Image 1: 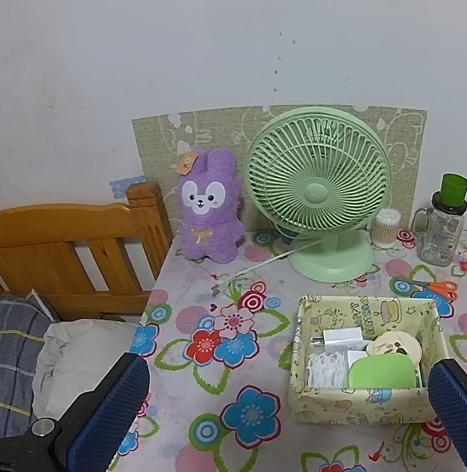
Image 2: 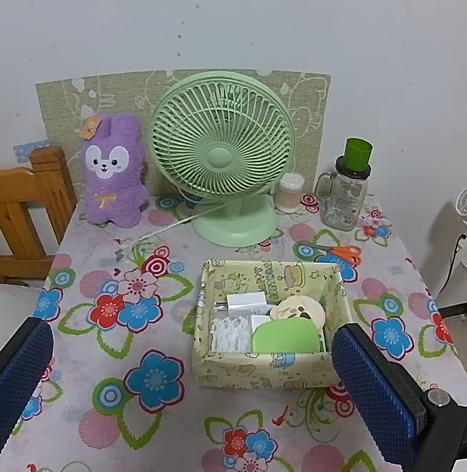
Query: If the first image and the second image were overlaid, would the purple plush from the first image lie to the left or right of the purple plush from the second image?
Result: right
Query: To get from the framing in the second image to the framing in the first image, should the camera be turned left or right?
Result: left
